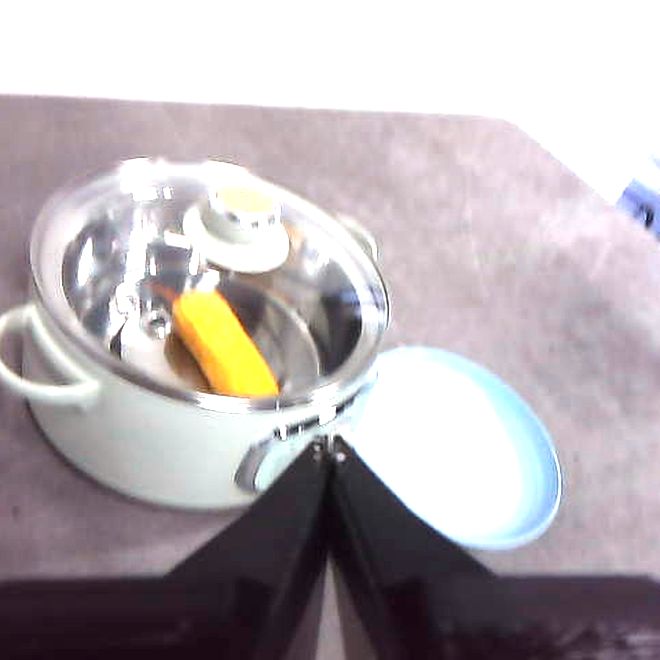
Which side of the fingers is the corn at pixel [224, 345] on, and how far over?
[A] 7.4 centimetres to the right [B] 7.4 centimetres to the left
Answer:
B
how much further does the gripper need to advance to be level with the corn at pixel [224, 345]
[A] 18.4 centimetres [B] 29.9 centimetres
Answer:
B
